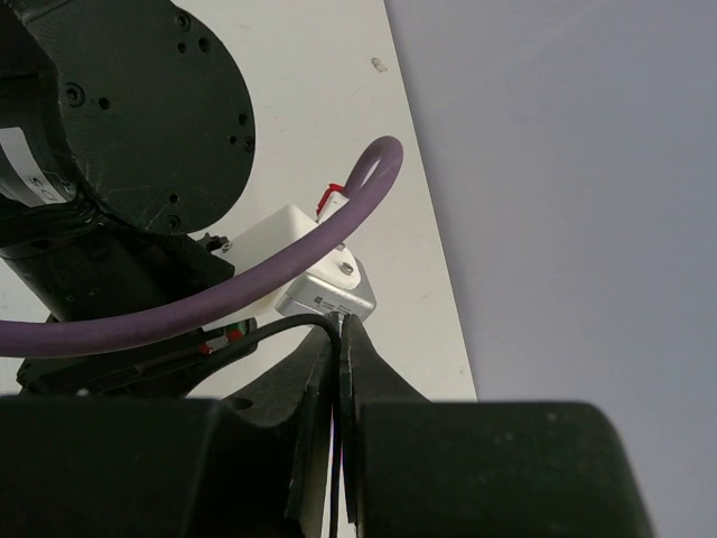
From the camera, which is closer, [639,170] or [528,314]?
[639,170]

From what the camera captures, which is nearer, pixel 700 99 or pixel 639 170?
pixel 700 99

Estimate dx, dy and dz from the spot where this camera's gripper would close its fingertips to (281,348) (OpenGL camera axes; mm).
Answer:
(-83, -67, -358)

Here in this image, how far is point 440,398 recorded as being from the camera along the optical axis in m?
0.648

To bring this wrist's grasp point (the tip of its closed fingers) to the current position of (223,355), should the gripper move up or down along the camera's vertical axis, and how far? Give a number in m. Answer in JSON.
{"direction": "down", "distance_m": 0.020}

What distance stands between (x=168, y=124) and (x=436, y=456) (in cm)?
11.5

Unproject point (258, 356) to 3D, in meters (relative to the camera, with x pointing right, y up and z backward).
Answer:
(-0.112, -0.090, -0.487)

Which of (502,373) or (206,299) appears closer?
(206,299)

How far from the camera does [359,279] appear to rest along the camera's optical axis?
198 mm

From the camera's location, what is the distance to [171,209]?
4.96 inches

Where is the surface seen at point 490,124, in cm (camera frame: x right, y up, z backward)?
(19.2, 22.0, -63.9)

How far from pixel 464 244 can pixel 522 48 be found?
0.285 metres

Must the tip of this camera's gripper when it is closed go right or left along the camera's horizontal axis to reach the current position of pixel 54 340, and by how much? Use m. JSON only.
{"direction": "left", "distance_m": 0.067}

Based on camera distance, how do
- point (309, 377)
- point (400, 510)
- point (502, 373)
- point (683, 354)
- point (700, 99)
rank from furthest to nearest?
point (502, 373) > point (683, 354) > point (700, 99) > point (309, 377) > point (400, 510)

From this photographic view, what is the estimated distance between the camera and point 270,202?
1.756 ft

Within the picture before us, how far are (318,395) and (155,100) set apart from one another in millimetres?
87

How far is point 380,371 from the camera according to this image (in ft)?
0.311

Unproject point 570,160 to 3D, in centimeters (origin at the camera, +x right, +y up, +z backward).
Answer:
(27.2, 14.7, -55.9)

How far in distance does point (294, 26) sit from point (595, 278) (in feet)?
1.751

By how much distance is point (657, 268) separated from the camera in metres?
0.501

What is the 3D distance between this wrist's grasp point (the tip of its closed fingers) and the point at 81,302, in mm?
104

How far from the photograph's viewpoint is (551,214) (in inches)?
23.05

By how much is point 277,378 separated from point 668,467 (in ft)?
2.000

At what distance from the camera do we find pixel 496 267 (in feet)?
2.154

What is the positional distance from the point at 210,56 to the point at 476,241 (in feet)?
1.971

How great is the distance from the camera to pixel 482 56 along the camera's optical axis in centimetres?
63.3

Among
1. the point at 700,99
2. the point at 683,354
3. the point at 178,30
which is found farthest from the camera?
the point at 683,354
